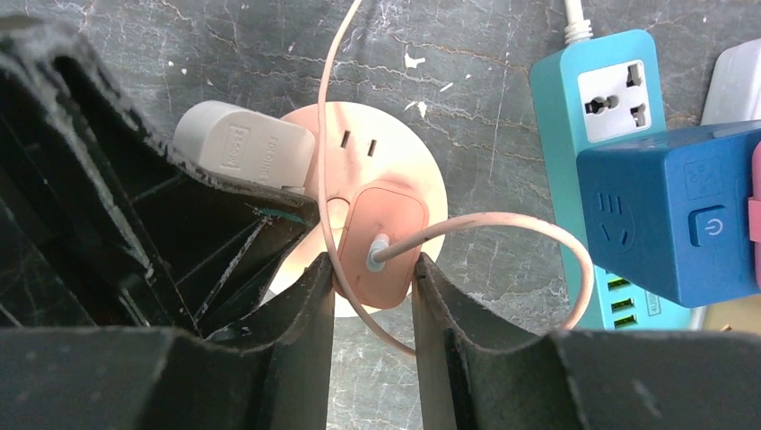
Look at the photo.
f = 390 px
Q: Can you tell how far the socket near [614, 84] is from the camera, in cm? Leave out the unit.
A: 18.5
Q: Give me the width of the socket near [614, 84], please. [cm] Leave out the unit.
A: 3.1
